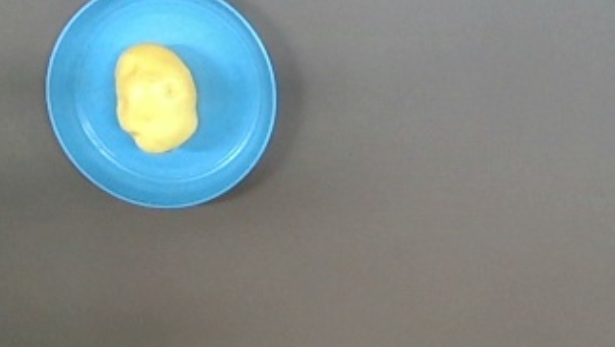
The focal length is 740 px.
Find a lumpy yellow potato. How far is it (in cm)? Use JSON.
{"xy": [155, 84], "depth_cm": 59.3}
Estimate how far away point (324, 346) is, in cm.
68.8
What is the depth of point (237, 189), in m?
0.663
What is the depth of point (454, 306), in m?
0.678
